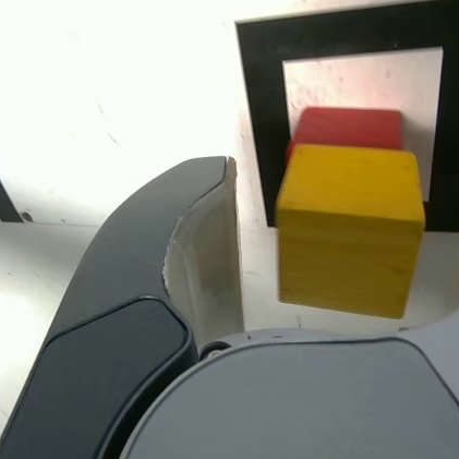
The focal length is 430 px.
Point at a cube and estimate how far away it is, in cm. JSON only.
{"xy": [335, 127], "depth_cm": 16.8}
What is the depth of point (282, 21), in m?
0.170
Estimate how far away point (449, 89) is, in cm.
16.7
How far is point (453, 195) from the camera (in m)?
0.193
